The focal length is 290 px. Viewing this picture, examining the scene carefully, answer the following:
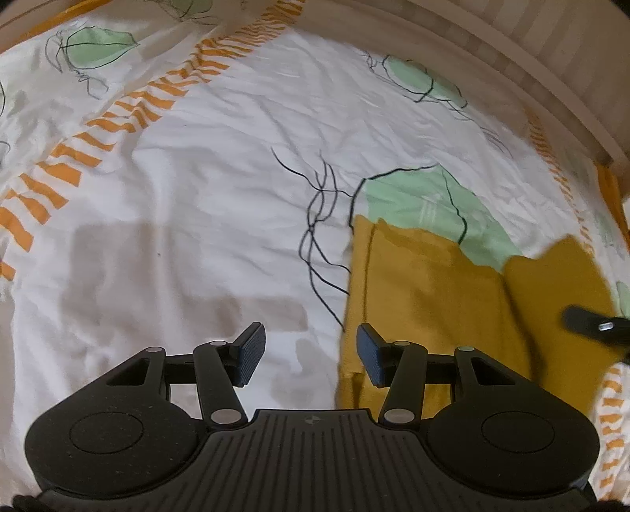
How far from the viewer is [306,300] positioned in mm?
224

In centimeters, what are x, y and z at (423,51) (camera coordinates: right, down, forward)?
(33.4, -64.2, 67.0)

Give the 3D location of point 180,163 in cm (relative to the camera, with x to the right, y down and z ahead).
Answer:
(-13.3, -10.2, 26.2)

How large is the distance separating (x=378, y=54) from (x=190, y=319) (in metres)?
0.769

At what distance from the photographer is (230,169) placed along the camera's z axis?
28.0 centimetres

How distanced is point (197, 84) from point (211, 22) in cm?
27.3

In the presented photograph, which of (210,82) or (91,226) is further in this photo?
(210,82)

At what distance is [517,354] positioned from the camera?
0.246m

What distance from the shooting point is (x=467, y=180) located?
0.397 m

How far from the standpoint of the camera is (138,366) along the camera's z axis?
0.264 ft

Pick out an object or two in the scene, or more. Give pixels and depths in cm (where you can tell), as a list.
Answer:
- white printed bedsheet [177, 221]: 22.7 cm
- wooden bed rail [505, 41]
- mustard-yellow knit garment [425, 284]: 26.3 cm

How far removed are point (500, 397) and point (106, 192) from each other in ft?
0.996

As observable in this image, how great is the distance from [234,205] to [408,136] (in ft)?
1.026

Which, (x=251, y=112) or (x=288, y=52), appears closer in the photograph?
(x=251, y=112)

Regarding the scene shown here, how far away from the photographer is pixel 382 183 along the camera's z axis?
0.336 metres

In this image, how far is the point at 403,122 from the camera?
43.7 centimetres

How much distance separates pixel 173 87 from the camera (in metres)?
0.339

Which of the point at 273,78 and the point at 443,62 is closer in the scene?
the point at 273,78
